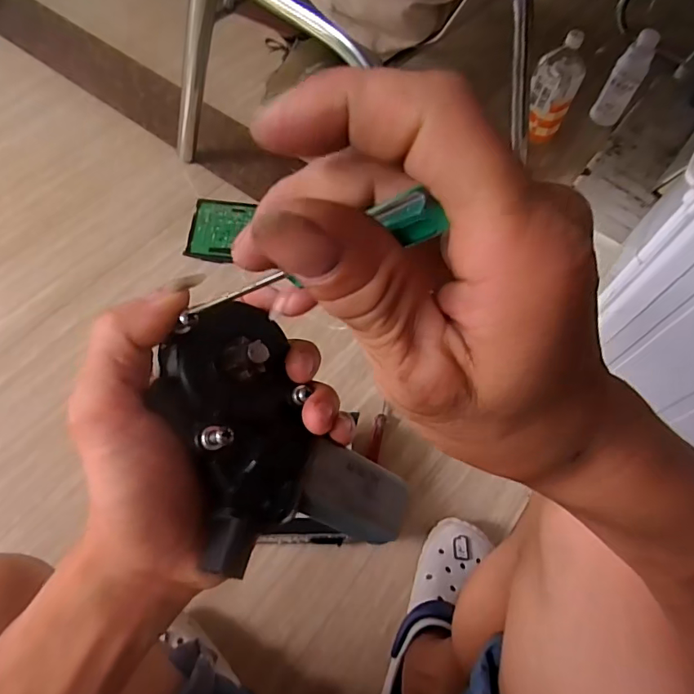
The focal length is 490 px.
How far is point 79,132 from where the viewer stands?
100.4 centimetres

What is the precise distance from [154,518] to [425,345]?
13.3cm

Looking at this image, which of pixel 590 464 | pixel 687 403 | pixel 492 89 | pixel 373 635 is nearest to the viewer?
pixel 590 464

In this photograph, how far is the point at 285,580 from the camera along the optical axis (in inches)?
25.97

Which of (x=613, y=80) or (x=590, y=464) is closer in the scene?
(x=590, y=464)

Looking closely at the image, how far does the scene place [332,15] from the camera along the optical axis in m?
0.590

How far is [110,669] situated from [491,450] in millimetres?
186

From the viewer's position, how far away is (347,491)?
23.1 centimetres

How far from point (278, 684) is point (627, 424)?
0.625 meters

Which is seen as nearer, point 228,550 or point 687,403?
point 228,550

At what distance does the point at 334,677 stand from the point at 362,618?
0.075 meters

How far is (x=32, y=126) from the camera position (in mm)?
1019

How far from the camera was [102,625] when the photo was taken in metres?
0.199

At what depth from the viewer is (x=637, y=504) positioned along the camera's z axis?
0.159 meters

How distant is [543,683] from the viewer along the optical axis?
30.1 cm

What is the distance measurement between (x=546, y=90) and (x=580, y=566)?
3.081 feet

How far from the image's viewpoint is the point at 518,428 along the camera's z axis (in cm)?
13.5

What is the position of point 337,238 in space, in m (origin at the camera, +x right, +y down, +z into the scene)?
(-0.002, -0.022, 0.100)

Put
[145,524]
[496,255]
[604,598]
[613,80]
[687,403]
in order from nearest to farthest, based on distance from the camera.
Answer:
[496,255]
[145,524]
[604,598]
[687,403]
[613,80]

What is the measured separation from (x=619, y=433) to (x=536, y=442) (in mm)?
34

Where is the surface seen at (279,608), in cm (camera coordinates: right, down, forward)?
(-8.8, 34.4, 64.5)

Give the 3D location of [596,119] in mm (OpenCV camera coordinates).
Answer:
(530, -483, 1044)

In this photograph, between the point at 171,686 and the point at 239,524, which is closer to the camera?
the point at 239,524
